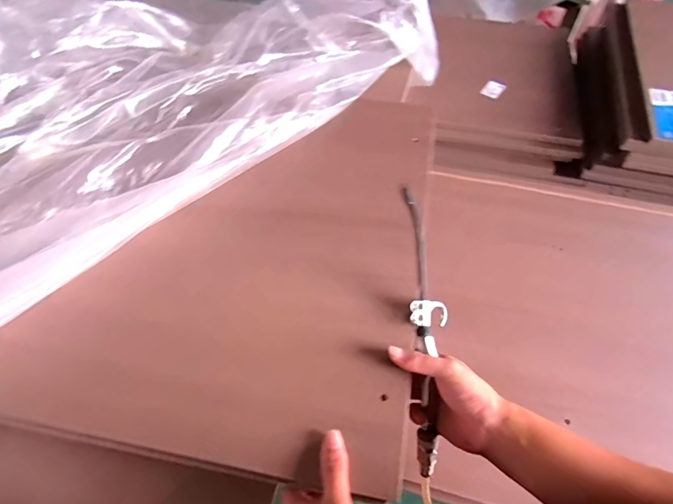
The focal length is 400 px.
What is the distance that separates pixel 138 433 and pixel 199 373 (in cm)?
7.9

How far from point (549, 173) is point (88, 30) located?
1.01 m

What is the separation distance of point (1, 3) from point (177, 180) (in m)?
0.43

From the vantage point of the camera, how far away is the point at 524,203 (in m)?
0.75

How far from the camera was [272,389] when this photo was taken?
0.42 metres

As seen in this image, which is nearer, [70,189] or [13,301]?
[13,301]

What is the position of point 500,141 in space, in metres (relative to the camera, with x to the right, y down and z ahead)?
(0.413, -0.278, 1.002)

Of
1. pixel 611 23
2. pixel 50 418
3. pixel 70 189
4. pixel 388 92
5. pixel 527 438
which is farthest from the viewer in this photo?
pixel 611 23

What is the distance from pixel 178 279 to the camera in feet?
1.65

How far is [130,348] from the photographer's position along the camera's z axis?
446mm

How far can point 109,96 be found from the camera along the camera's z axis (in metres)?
0.65

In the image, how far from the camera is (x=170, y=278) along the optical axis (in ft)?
1.64

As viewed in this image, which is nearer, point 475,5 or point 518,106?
point 518,106

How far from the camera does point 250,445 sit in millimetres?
389

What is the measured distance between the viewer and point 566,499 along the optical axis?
35.8 centimetres

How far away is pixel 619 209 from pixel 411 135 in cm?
44.3

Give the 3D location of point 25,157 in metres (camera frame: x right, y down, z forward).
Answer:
(-0.444, -0.135, 0.566)

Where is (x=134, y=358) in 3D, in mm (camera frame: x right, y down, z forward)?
(-225, 118, 442)

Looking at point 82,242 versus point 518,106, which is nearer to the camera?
point 82,242

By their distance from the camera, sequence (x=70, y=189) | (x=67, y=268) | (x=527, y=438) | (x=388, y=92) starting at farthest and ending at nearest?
(x=388, y=92), (x=70, y=189), (x=67, y=268), (x=527, y=438)

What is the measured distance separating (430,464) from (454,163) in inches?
29.28

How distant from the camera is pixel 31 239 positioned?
451mm

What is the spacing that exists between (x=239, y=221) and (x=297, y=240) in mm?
87
